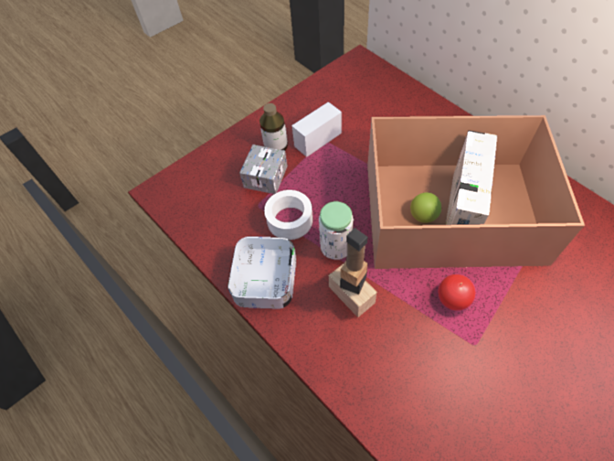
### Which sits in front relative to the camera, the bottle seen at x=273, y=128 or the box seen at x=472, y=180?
the box

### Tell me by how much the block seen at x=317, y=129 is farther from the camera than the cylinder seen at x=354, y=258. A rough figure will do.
0.34m

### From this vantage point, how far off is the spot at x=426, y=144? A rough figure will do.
1.10m

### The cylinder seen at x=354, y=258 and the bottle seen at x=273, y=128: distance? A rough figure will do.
0.47m

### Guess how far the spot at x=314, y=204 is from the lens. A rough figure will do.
1.12m

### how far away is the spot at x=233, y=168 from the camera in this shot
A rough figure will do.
1.20m

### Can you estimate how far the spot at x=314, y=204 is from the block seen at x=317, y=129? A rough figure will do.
0.19m

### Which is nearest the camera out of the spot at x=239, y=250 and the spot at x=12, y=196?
the spot at x=239, y=250

